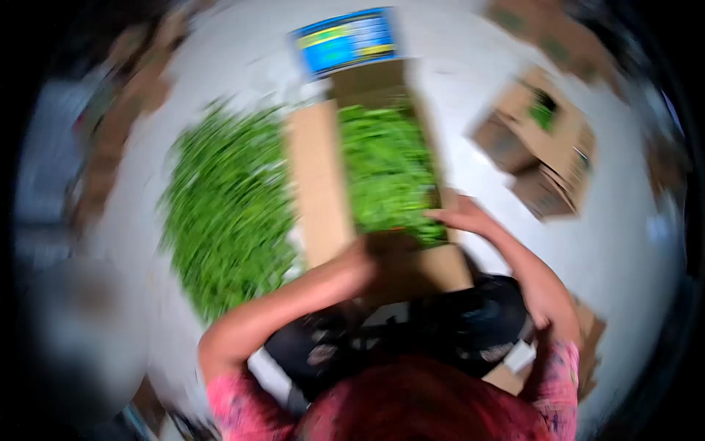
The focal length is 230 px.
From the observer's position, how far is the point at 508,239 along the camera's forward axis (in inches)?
12.20

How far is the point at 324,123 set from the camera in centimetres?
42.9

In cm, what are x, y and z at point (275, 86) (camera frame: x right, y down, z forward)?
(-36.6, -60.0, 81.3)

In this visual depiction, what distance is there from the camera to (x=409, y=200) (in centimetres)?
45.8

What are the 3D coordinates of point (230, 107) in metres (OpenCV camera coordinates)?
(-0.592, -0.530, 0.818)

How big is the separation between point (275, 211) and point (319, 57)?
498 millimetres

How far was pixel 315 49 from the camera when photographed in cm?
41.6

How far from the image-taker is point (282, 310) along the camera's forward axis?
9.83 inches

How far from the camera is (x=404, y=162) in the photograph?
460mm

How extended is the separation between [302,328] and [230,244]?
0.507m

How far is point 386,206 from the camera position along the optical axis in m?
0.455

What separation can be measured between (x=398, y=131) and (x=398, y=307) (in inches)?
22.08

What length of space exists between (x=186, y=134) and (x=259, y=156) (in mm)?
535

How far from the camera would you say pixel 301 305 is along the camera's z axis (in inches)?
10.02

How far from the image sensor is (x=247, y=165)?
0.739m

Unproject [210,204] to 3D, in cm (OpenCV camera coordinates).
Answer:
(-53.2, -6.6, 68.3)
